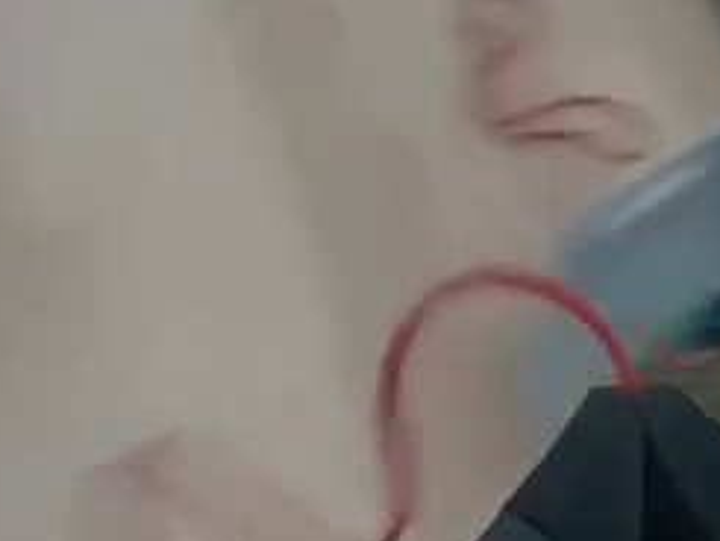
measured depth of the point at (x=518, y=257): 38.1 centimeters
Distance (the point at (x=683, y=221), the point at (x=518, y=257)): 7.7 centimeters
the point at (x=13, y=492) → the point at (x=556, y=27) length: 29.7 centimeters
the point at (x=13, y=492) depth (from camera): 31.5 centimeters
closest to lens, the point at (x=310, y=66) or the point at (x=127, y=348): the point at (x=127, y=348)
the point at (x=556, y=27) or the point at (x=136, y=454) farther away: the point at (x=556, y=27)
